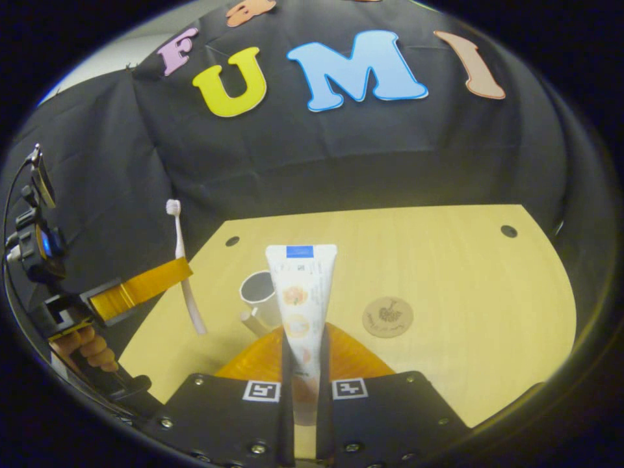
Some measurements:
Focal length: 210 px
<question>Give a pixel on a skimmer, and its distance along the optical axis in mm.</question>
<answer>not visible</answer>
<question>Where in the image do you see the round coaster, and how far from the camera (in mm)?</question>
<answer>(387, 316), 323mm</answer>
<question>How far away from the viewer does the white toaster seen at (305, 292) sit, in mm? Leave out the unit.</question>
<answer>not found</answer>
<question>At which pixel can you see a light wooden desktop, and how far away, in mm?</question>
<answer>(439, 272), 371mm</answer>
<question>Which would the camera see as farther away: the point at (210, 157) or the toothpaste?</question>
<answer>point at (210, 157)</answer>
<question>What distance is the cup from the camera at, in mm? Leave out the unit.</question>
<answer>351</answer>
